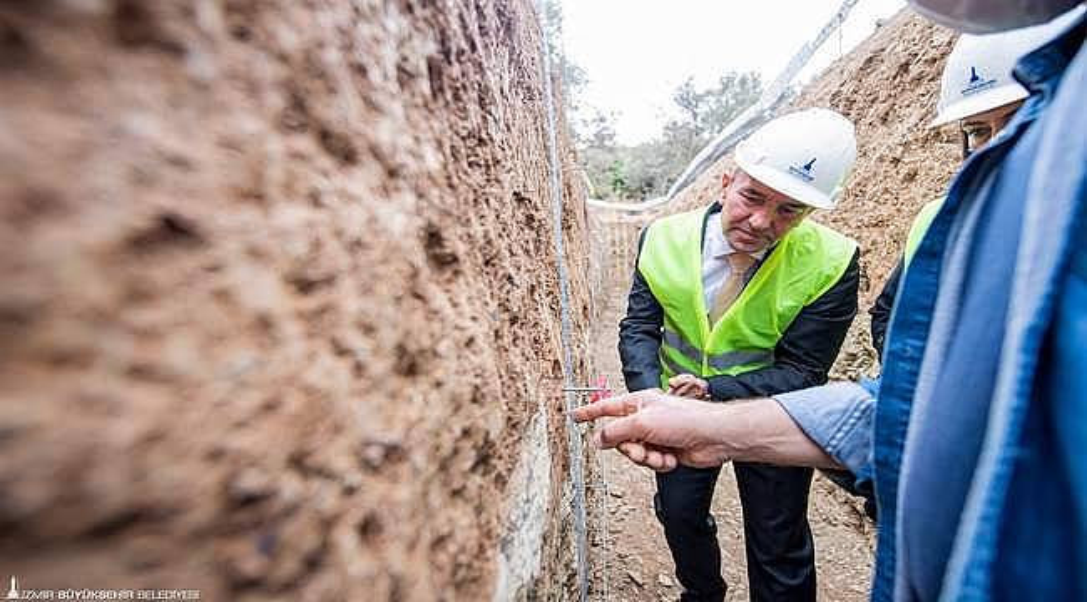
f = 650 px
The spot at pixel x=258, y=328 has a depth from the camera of 41.7 centimetres.
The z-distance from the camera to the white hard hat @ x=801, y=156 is 119.7 centimetres.
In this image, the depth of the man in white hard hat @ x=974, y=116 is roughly 121.2 centimetres.
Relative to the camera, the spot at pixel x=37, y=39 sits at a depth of 36.2 centimetres.
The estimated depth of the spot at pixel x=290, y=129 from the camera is 44.2 centimetres.
